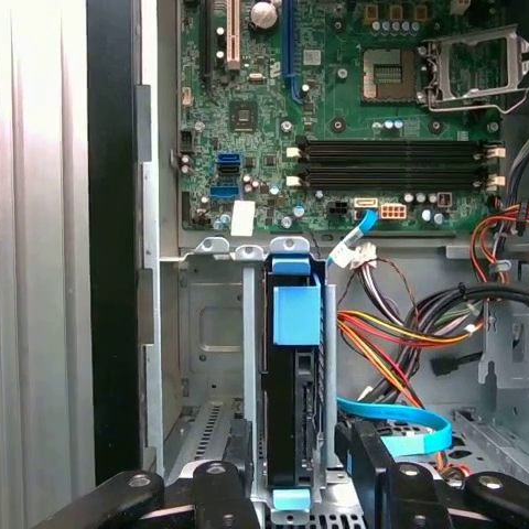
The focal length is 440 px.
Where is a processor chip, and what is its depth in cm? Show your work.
Location: (389, 68)
Edge pixels: (388, 50), (388, 101)
Size in pixels = 101 - 50 = 51 px
True size ≈ 3.9 cm
Distance from the camera = focal length · true size / size in pixels = 440 · 3.9 / 51 = 33.6 cm
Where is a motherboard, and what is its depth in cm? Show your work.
Location: (317, 116)
Edge pixels: (181, 117), (500, 117)
Size in pixels = 500 - 181 = 319 px
True size ≈ 24.2 cm
Distance from the camera = focal length · true size / size in pixels = 440 · 24.2 / 319 = 33.4 cm
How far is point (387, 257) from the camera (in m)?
0.345
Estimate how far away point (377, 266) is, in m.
0.344
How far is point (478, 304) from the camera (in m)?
0.317
